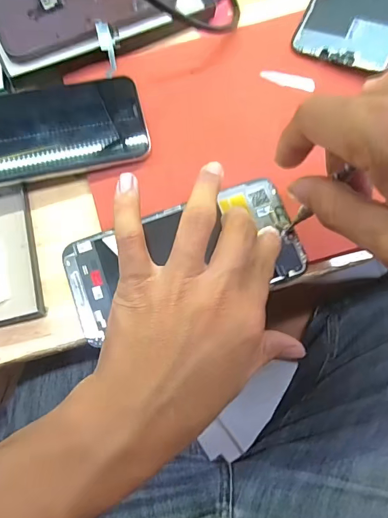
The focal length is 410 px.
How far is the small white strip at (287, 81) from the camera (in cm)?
30.9
